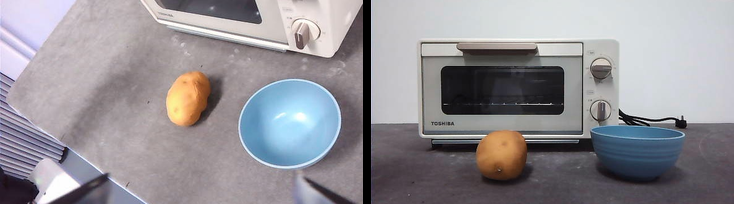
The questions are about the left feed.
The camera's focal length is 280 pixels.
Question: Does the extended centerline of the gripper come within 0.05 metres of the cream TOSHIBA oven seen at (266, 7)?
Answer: No.

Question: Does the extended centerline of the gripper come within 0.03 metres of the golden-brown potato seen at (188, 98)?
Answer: No.

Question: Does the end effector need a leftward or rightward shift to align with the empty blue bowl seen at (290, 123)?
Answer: right

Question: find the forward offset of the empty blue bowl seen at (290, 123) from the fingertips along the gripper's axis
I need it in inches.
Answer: 10.0

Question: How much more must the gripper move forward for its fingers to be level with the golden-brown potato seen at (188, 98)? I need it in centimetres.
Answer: 30.2

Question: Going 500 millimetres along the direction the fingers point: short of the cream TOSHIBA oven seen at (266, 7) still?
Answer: No.

